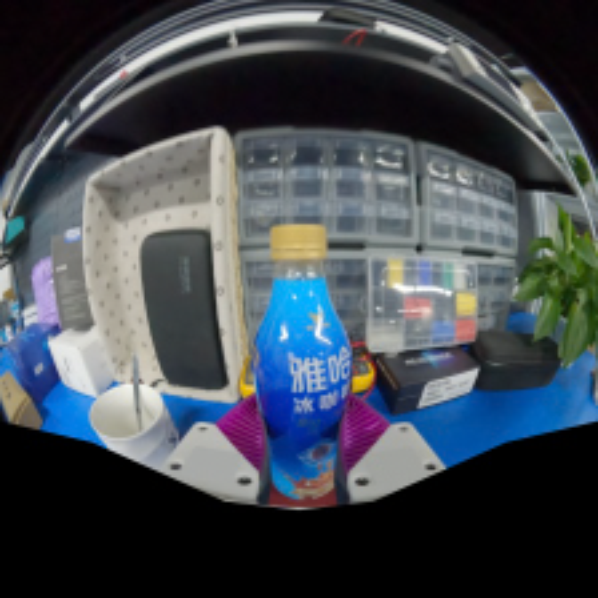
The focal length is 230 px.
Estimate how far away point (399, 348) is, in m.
0.30
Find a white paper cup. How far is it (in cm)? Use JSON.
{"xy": [121, 415], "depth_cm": 15.5}
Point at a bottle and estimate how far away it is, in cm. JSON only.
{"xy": [303, 361], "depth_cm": 9.6}
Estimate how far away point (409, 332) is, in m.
0.30
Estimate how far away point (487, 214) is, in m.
0.31
